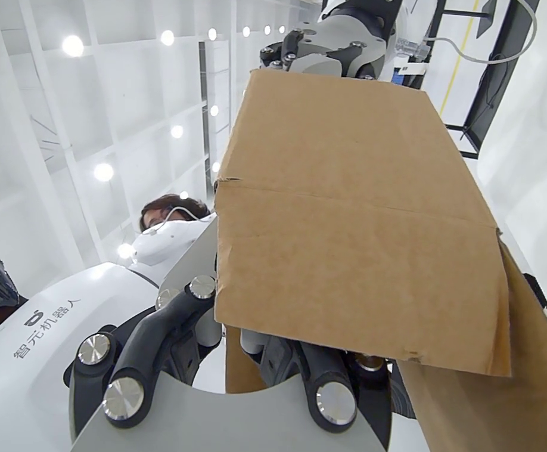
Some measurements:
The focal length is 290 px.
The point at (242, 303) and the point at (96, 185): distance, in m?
about 4.466 metres
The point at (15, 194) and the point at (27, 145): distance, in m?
about 0.601 metres
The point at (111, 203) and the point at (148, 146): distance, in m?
about 1.106 metres
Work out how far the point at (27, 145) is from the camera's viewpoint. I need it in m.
about 2.590 metres
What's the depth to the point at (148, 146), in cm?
about 441.3 centimetres
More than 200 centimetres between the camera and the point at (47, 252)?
yep
